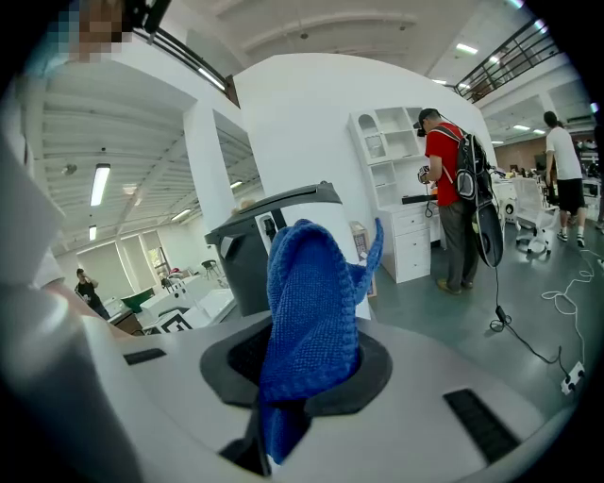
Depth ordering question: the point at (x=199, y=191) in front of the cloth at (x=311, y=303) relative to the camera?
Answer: No.
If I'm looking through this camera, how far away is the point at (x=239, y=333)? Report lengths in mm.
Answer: The depth is 66mm.
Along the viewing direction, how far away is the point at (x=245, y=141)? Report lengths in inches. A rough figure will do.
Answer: 80in.
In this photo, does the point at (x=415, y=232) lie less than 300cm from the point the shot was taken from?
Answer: Yes.
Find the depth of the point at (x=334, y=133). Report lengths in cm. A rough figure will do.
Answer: It's about 156cm away.
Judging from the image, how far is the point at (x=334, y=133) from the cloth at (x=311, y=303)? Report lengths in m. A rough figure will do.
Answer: They're about 2.09m apart.
